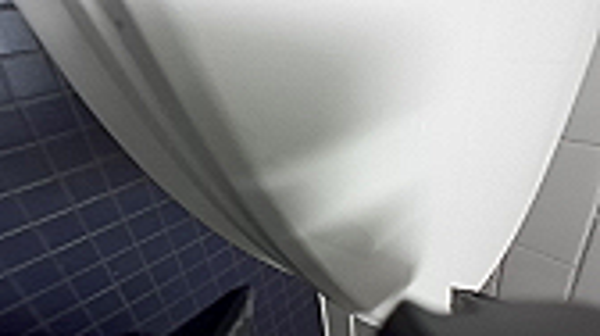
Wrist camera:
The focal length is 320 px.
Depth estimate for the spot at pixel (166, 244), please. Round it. I'd estimate 58 cm.
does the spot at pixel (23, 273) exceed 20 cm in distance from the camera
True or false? True
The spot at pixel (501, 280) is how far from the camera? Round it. Roughly 48 cm.
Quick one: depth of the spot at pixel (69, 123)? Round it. About 45 cm.
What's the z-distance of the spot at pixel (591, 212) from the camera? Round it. I'd say 37 cm.
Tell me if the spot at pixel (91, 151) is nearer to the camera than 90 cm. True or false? True
